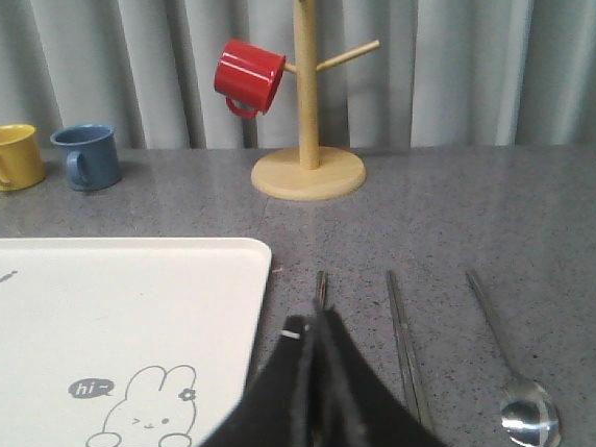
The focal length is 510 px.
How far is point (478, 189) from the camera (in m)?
0.615
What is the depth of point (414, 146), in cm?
73.9
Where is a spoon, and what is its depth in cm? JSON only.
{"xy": [529, 415], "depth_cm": 33.1}
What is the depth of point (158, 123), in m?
0.759
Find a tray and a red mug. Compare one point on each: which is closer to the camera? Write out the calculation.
Tray: pixel (115, 342), depth ≈ 40.6 cm
Red mug: pixel (249, 71), depth ≈ 57.8 cm
Comparison: 40.6 < 57.8
Closer: tray
